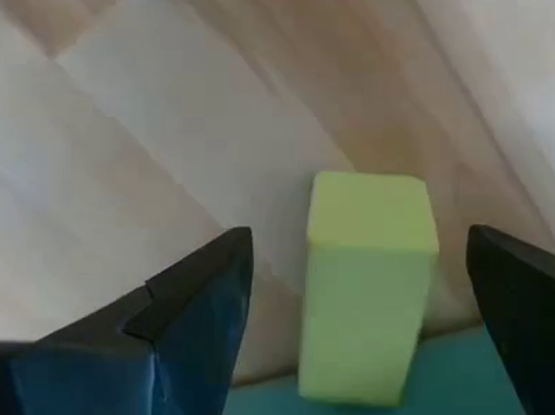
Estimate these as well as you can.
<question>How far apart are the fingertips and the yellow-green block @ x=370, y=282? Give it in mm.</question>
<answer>Roughly 13 mm.</answer>
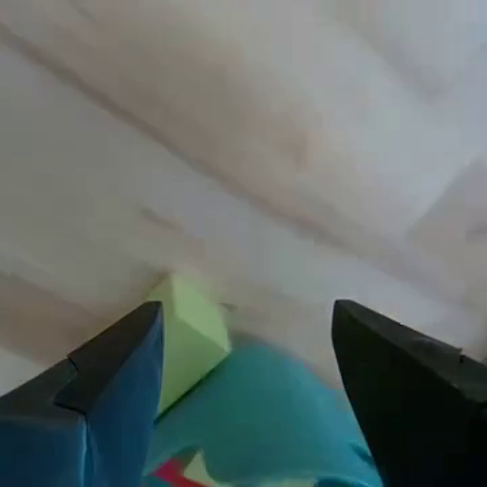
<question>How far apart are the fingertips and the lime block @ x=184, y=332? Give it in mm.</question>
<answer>Roughly 59 mm.</answer>
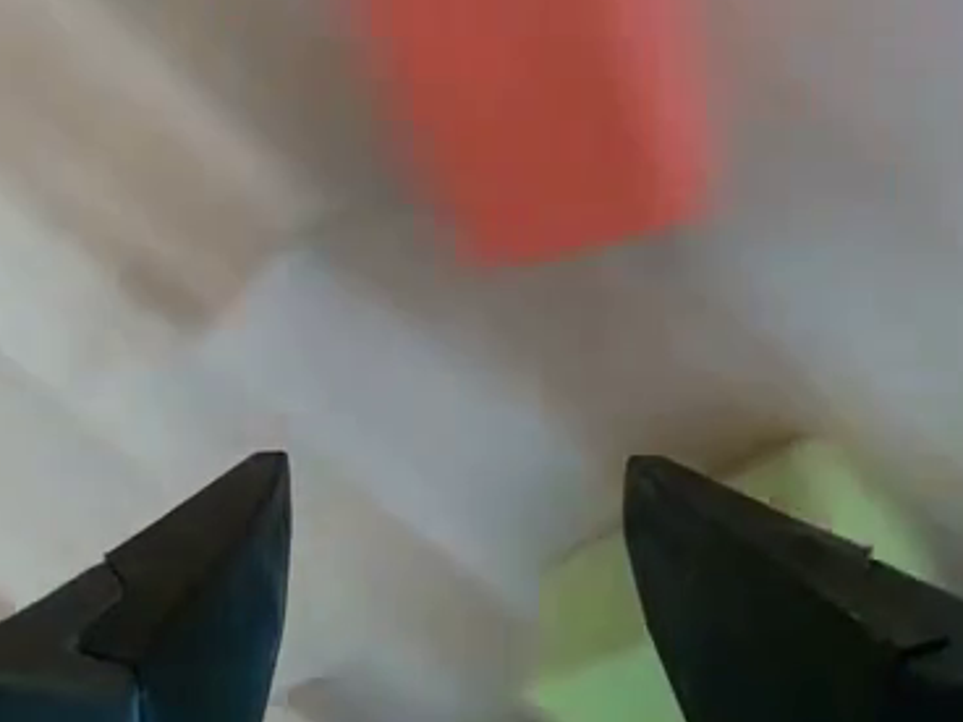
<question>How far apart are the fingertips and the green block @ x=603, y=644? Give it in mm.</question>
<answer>Roughly 47 mm.</answer>
